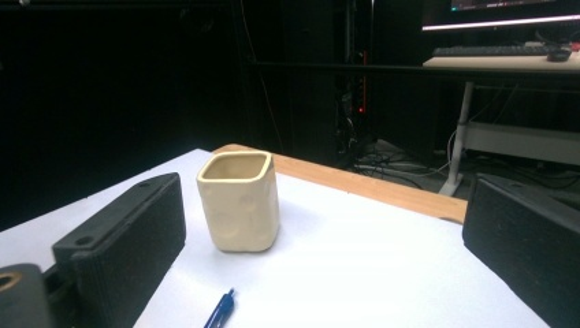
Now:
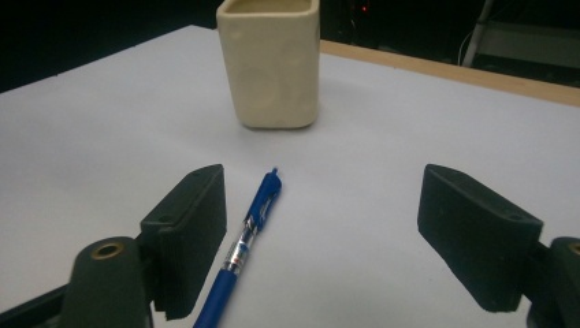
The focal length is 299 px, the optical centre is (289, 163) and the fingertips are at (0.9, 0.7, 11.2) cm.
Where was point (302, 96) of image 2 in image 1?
[258, 230]
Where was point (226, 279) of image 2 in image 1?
out of view
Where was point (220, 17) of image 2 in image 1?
[198, 180]
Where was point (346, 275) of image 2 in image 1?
out of view
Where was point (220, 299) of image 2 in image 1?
out of view
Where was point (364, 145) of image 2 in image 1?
[306, 267]
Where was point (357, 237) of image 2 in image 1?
out of view
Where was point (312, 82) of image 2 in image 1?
[266, 220]
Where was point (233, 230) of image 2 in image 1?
out of view
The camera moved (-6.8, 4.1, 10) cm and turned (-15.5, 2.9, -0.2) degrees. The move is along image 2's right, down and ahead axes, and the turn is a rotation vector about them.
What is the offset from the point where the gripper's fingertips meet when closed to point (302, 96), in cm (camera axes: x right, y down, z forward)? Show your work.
Same point in image 1: (258, 230)
Lens distortion: small
Without the rotation = (258, 230) rotated by (15.5, -2.9, 0.2) degrees = (243, 148)
Disparity in x = 243 - 302 = -59 px
Pixels from centre = 243 - 289 = -46 px
Depth = (focal length * move right - pixels from centre * move ahead) / disparity = (299 * (-6.8) - (-46) * 10) / (-59) = (-2033.2 - (-460)) / (-59) = -1573.2 / (-59) = 26.7 cm
Right of the camera = (x - centre x) * depth / focal length = (302 - 289) * 26.7 / 299 = 1.2 cm
Down from the camera = (y - centre y) * depth / focal length = (96 - 163) * 26.7 / 299 = -6.0 cm
Offset = (right, down, depth) - fingertips = (1.2, -6.0, 26.7) - (0.9, 0.7, 11.2) = (0.3, -6.7, 15.5) cm
If I closed now, would that point be between the fingertips? no
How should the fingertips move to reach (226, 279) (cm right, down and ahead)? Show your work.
Same point in image 1: out of view, so can't triangulate
Depth by eye ≈ 16.9 cm
Right of the camera = (x - centre x) * depth / focal length = (226 - 289) * 16.9 / 299 = -3.6 cm
Down from the camera = (y - centre y) * depth / focal length = (279 - 163) * 16.9 / 299 = 6.6 cm
Offset = (right, down, depth) - fingertips = (-3.6, 6.6, 16.9) - (0.9, 0.7, 11.2) = (-4.5, 5.9, 5.7) cm
If I closed now, would that point be between the fingertips? no
